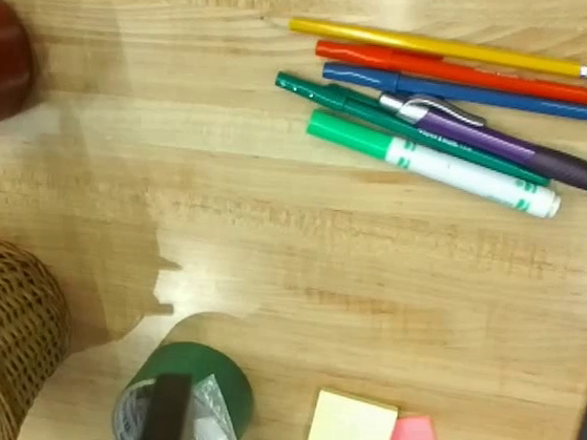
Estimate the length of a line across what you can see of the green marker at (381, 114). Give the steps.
Physical size ≈ 15.2 cm
Opposite edges: (277, 74), (548, 180)
Size in the image = √((548 − 277)² + (180 − 74)²) = 291 px
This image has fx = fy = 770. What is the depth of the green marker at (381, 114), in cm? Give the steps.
Depth = focal length × physical size ÷ size in the image = 770 × 15.2 ÷ 291 = 40.2 cm
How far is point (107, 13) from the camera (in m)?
0.42
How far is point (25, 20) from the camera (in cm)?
43.6
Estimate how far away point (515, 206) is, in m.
0.40
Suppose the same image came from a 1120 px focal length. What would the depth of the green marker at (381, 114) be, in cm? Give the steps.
Depth = focal length × physical size ÷ size in the image = 1120 × 15.2 ÷ 291 = 58.5 cm
